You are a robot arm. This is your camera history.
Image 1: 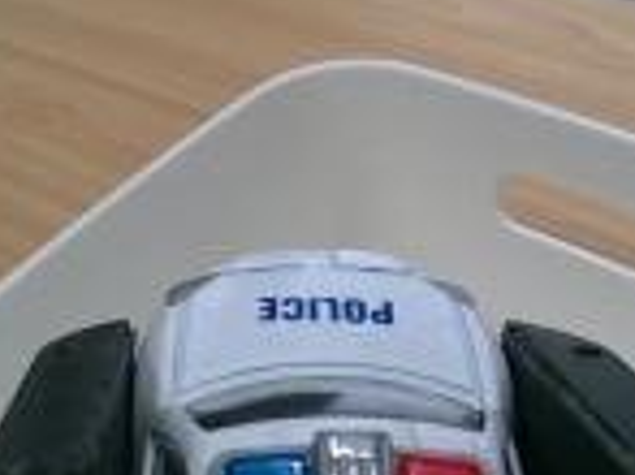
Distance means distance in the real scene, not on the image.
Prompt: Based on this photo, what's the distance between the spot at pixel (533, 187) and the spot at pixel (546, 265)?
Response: approximately 9.9 cm

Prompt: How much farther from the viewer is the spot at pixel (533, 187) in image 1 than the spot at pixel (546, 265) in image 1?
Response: approximately 9.4 cm

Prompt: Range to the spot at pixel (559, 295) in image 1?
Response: approximately 28.3 cm

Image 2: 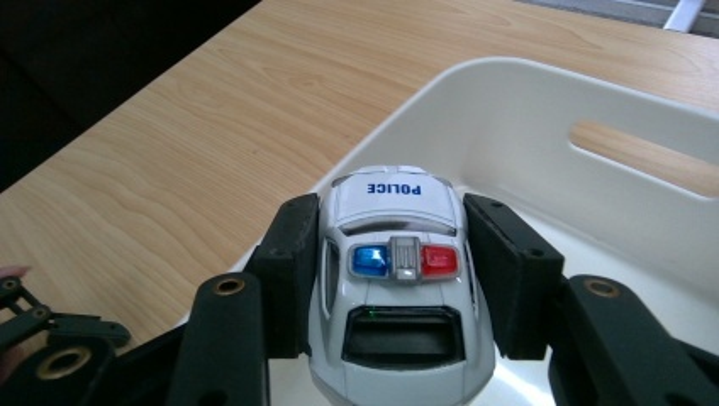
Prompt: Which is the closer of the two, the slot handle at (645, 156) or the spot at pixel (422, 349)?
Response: the spot at pixel (422, 349)

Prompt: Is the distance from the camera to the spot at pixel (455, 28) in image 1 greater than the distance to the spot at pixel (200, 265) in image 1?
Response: yep

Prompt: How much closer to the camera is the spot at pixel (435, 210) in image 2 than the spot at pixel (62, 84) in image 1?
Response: 36.2 cm

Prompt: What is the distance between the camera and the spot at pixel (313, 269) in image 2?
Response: approximately 8.5 cm

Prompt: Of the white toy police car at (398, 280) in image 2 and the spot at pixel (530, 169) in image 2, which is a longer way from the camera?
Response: the spot at pixel (530, 169) in image 2

